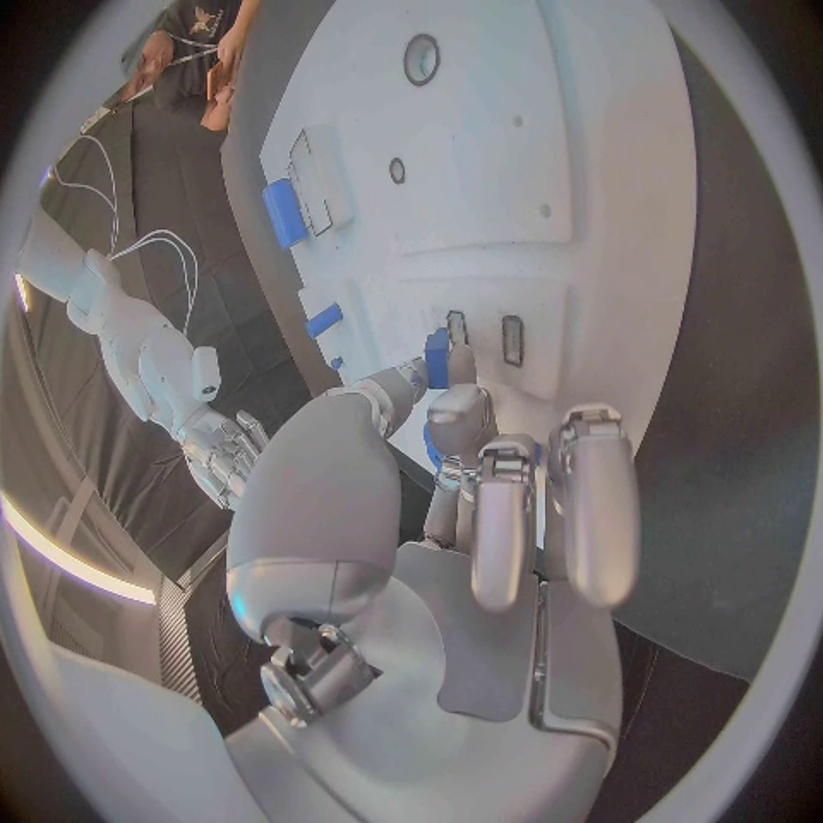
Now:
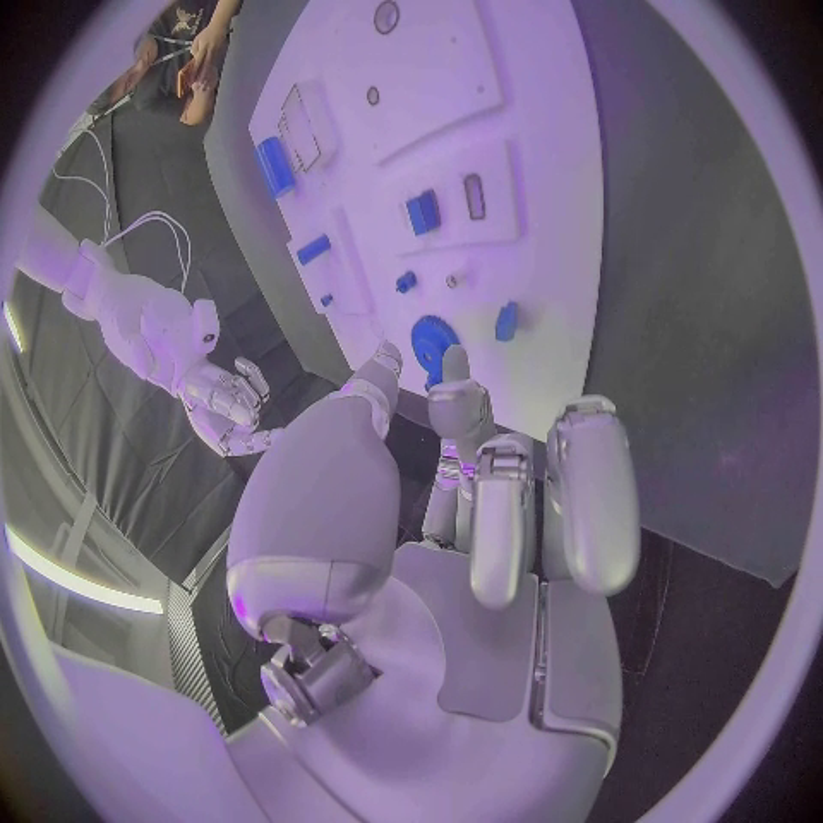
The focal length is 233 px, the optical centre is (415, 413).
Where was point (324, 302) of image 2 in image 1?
[335, 364]
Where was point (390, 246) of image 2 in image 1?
[407, 343]
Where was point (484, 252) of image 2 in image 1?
[513, 391]
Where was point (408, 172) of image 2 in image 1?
[436, 279]
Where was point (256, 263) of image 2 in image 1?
[268, 289]
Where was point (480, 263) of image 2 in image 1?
[507, 399]
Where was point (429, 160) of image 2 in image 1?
[463, 274]
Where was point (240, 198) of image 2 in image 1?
[253, 223]
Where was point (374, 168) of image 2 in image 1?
[395, 256]
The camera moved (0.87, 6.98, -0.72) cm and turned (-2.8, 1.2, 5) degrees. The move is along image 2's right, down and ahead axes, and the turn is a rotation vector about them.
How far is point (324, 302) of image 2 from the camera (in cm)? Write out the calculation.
Match in image 1: (335, 364)
Lens distortion: too large to triangulate
Depth by eye ~ 29.8 cm
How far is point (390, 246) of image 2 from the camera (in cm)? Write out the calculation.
Match in image 1: (407, 343)
Lens distortion: too large to triangulate
Depth by eye ~ 19.7 cm
